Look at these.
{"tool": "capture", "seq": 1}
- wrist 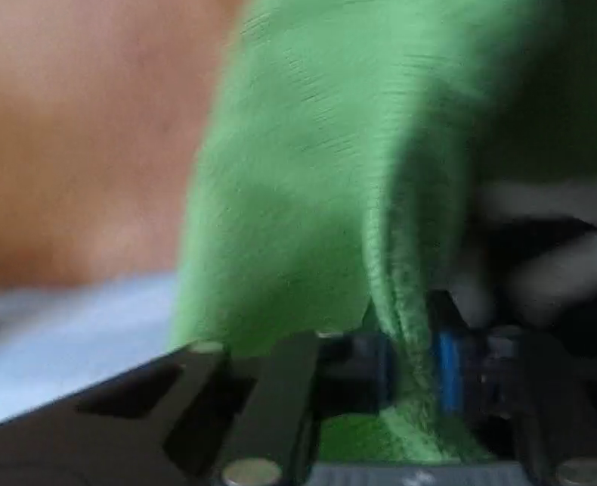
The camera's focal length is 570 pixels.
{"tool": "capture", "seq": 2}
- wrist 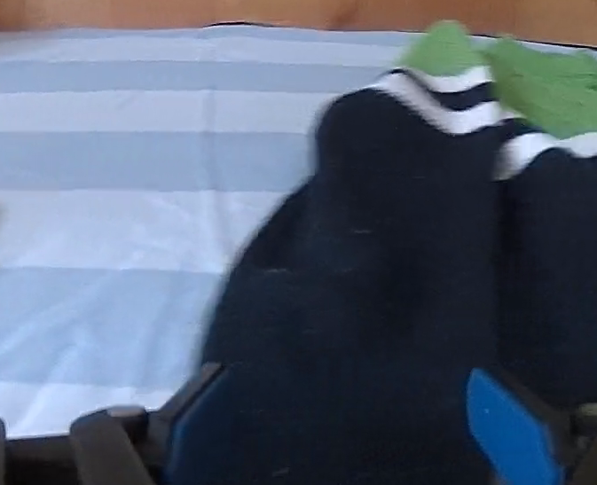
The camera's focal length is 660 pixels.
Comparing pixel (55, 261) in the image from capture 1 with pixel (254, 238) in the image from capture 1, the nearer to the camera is pixel (254, 238) in the image from capture 1.
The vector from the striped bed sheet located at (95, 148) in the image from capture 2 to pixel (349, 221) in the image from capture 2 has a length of 155 mm.
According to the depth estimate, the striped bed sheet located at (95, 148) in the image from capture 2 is 332 mm from the camera.
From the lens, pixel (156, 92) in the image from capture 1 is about 486 mm away.
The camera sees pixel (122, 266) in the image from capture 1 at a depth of 558 mm.
